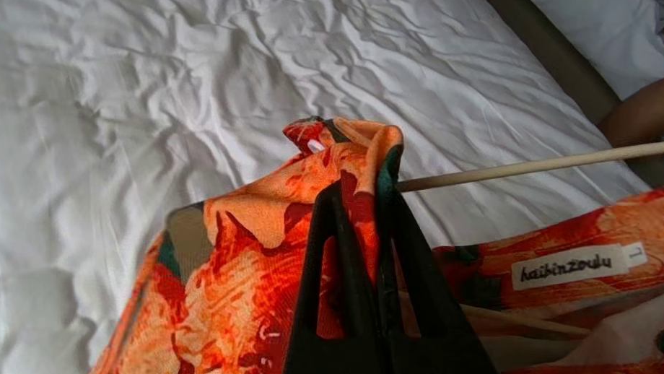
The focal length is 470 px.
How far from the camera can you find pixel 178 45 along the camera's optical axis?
601 millimetres

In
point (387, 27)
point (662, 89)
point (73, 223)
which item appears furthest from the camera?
point (662, 89)

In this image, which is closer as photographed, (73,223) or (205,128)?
(73,223)

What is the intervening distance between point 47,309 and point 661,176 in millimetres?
1355

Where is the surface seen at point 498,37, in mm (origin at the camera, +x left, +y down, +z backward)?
(-275, -248, -799)

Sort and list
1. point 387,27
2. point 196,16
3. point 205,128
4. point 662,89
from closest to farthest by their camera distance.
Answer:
1. point 205,128
2. point 196,16
3. point 387,27
4. point 662,89

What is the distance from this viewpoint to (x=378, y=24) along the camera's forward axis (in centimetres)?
73.0

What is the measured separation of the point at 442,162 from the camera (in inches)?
23.33

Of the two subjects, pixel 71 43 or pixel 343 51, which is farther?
pixel 343 51

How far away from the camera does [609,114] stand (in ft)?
4.01

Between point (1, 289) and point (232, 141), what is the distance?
10.54 inches

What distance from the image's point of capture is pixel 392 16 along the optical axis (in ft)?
2.46

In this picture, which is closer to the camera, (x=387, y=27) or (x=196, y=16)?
(x=196, y=16)

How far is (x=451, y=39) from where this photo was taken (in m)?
0.75

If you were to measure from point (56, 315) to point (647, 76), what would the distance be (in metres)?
1.37

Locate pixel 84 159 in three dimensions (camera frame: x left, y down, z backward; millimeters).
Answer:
(255, -29, -471)

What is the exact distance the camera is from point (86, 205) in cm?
44.3

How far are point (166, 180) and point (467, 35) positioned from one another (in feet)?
1.77

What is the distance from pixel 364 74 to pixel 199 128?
0.25 m

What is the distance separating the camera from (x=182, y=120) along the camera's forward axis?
53.7 cm

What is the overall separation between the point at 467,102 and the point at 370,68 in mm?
145

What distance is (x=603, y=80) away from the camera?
1.34 m

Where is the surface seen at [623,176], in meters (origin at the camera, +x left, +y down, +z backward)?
(-0.414, -0.014, -0.675)
